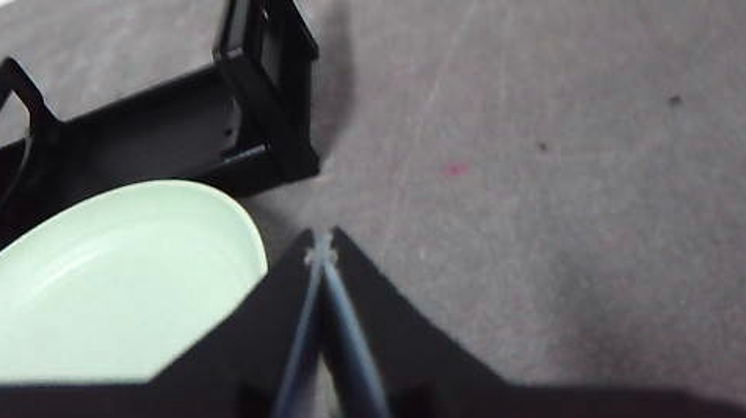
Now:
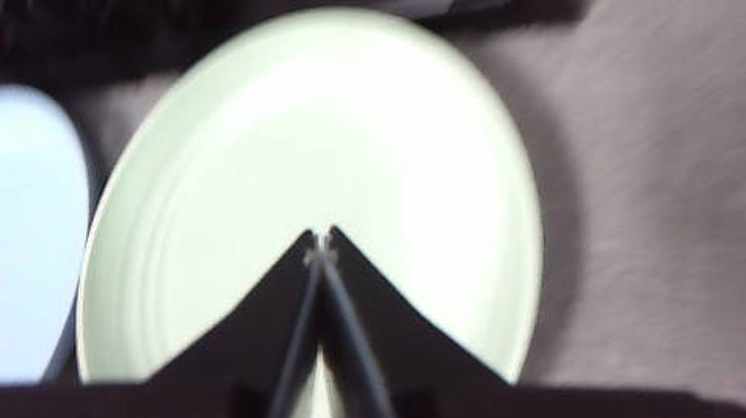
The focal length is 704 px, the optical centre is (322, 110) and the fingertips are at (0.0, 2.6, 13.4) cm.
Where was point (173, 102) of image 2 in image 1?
out of view
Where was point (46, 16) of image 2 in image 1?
out of view
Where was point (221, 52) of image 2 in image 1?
[37, 225]
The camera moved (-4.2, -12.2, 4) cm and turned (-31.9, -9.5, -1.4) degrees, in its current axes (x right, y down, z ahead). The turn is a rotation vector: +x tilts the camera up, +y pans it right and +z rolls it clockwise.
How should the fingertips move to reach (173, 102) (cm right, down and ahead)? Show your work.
Same point in image 1: out of view, so can't triangulate
Depth by eye ≈ 32.6 cm
Right of the camera = (x − centre x) × depth ÷ focal length = (173 − 322) × 32.6 ÷ 704 = -6.9 cm
Down from the camera = (y − centre y) × depth ÷ focal length = (102 − 110) × 32.6 ÷ 704 = -0.4 cm
From the fingertips = (right, down, depth) − fingertips = (-6.9, -0.4, 32.6) − (0.0, 2.6, 13.4) = (-6.9, -3.0, 19.2) cm
If I closed now, would that point be between the fingertips? no
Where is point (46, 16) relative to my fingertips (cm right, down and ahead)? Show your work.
Same point in image 1: out of view, so can't triangulate
Depth by eye ≈ 33.2 cm
Right of the camera = (x − centre x) × depth ÷ focal length = (46 − 322) × 33.2 ÷ 704 = -13.0 cm
Down from the camera = (y − centre y) × depth ÷ focal length = (16 − 110) × 33.2 ÷ 704 = -4.4 cm
From the fingertips = (right, down, depth) − fingertips = (-13.0, -4.4, 33.2) − (0.0, 2.6, 13.4) = (-13.0, -7.0, 19.8) cm
If I closed now, would that point be between the fingertips? no
